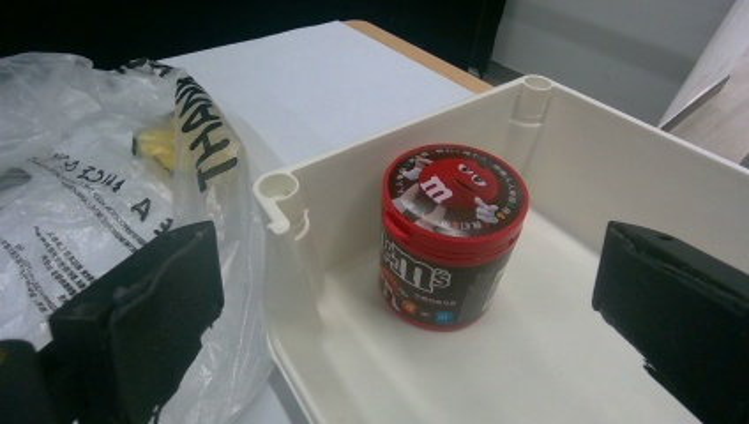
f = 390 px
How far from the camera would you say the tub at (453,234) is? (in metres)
About 0.151 metres.

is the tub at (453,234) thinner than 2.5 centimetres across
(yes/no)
No.

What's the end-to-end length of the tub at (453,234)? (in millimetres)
About 92 millimetres.

